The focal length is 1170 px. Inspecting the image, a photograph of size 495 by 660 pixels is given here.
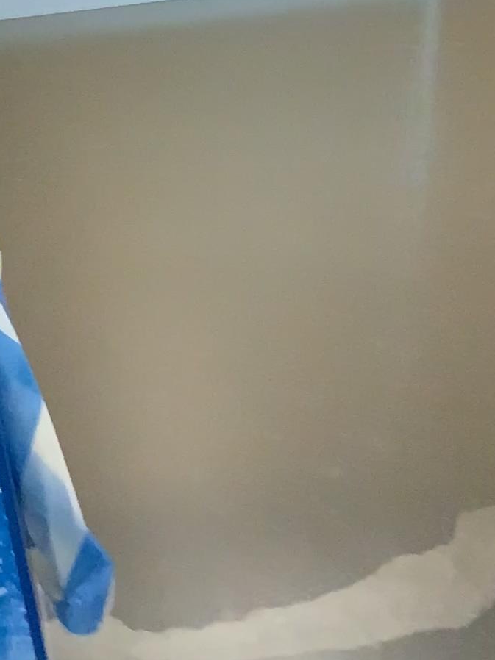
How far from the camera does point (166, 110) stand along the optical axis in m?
3.21

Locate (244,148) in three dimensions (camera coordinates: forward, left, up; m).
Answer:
(3.00, 0.01, 0.45)

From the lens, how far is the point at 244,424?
2.10 meters

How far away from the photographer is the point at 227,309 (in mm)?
2410

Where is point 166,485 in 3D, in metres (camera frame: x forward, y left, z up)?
(1.97, 0.14, -0.26)

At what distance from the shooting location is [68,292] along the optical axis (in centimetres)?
246

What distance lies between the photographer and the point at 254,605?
1739mm

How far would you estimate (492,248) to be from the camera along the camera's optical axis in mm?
2576

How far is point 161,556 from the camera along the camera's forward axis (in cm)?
183

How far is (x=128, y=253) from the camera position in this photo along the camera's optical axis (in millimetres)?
2589

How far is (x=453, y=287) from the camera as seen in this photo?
8.05ft

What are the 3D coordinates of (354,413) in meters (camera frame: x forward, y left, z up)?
(2.12, -0.19, -0.15)
